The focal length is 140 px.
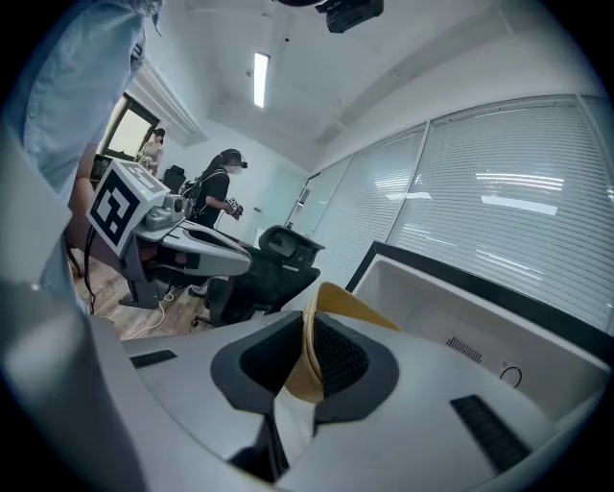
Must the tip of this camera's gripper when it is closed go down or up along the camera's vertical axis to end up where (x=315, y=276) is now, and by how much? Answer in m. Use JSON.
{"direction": "down", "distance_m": 0.141}

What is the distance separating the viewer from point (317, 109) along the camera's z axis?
2.160 m

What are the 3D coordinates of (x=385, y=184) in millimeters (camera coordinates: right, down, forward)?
(575, -448, 980)

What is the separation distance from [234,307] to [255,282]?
0.274 metres

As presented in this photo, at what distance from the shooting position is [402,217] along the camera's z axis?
2.455 ft

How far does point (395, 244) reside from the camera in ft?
2.395

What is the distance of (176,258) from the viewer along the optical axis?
0.417 feet

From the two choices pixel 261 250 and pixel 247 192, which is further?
pixel 247 192

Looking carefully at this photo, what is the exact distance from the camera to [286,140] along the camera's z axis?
3.088 m

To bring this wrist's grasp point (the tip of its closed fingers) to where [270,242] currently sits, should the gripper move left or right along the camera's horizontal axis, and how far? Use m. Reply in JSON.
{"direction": "left", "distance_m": 0.178}

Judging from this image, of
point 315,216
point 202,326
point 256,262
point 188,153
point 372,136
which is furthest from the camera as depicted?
point 188,153

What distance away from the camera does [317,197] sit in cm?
228.7

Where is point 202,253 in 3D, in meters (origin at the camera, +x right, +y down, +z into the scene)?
(-0.116, 0.010, 0.138)

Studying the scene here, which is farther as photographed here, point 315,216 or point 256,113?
point 256,113

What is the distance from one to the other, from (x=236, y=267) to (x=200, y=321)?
4.945 feet

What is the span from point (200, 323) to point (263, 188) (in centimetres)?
300.8

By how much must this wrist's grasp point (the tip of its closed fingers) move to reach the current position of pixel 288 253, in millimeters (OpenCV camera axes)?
(-94, -10, 591)

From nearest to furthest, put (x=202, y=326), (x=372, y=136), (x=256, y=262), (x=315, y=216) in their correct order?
(x=256, y=262), (x=202, y=326), (x=372, y=136), (x=315, y=216)

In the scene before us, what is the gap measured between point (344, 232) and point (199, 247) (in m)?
1.167

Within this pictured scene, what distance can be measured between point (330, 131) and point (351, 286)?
11.571 ft

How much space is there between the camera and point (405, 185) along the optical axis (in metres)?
0.797

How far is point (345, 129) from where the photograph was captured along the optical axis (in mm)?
2296

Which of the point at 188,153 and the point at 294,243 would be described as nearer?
the point at 294,243

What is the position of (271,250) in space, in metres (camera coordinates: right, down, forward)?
(-0.182, 0.029, 0.680)

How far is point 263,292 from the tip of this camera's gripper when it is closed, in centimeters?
76.4

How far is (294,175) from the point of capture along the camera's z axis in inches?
133.28

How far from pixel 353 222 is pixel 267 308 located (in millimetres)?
920
